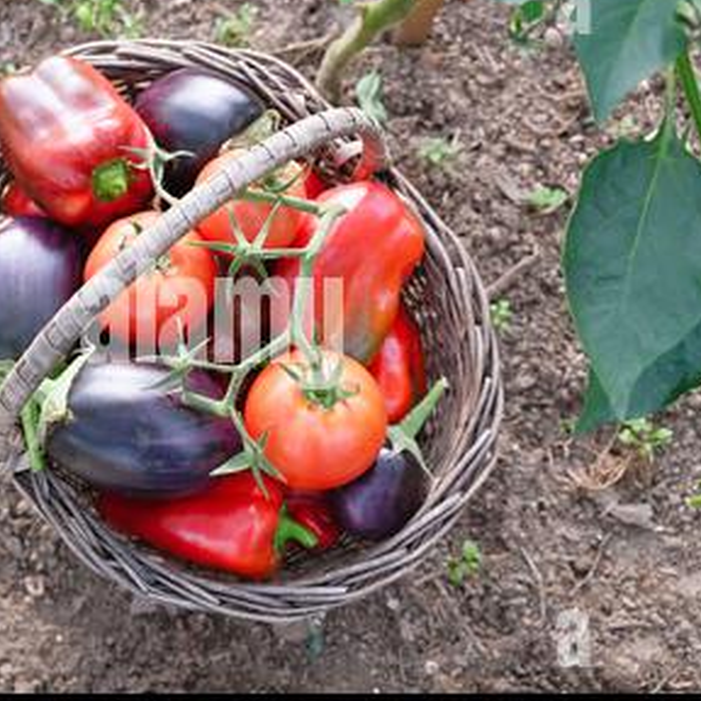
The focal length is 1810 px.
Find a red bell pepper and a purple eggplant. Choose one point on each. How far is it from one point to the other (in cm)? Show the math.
Red bell pepper: at (215, 524), depth ≈ 99.1 cm
Purple eggplant: at (139, 432), depth ≈ 95.1 cm
Gap in the image plane ≈ 6.6 cm
Depth gap = 99.1 - 95.1 = 4.0 cm
Straight-line distance = sqrt(gap in the image plane^2 + depth gap^2) = sqrt(6.6^2 + 4.0^2) = 7.7 cm
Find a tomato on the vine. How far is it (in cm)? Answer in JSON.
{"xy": [317, 419], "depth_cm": 94.2}
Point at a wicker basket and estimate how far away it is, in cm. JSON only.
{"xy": [64, 500], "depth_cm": 97.8}
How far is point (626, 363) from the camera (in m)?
0.802
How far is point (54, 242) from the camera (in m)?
1.015
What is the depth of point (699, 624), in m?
1.121
